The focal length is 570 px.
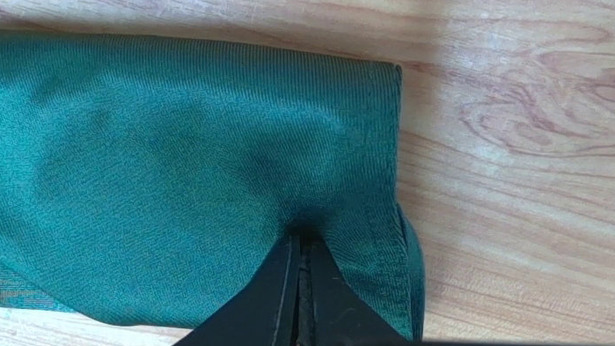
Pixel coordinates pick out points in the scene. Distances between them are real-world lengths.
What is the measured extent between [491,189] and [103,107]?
0.102 metres

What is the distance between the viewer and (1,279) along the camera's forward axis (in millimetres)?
178

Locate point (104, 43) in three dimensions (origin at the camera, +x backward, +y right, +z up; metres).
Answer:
(-0.140, -0.050, 0.032)

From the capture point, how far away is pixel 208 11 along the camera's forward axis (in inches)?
5.49

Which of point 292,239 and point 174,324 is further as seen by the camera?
point 174,324

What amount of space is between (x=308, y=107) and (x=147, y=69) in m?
0.040

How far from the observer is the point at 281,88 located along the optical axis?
13.4cm

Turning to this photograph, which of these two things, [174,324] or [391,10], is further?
[174,324]

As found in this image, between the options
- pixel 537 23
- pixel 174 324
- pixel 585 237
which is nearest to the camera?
pixel 537 23

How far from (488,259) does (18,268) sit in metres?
0.138

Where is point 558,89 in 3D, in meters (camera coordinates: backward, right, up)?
(-0.138, 0.060, 0.020)

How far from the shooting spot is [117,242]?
16.0 centimetres

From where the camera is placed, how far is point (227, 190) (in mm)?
149

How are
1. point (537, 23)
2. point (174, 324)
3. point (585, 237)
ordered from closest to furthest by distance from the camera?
point (537, 23)
point (585, 237)
point (174, 324)

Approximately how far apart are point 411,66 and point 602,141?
0.051 m

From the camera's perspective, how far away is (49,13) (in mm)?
144

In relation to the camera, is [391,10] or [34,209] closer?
[391,10]

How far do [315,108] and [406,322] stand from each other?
68 millimetres

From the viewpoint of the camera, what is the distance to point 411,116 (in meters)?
0.144

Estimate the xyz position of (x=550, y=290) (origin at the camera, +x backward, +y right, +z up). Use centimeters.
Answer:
(-16.1, 6.9, -3.3)

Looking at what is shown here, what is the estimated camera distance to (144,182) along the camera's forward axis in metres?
0.150

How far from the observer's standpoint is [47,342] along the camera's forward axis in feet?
0.632
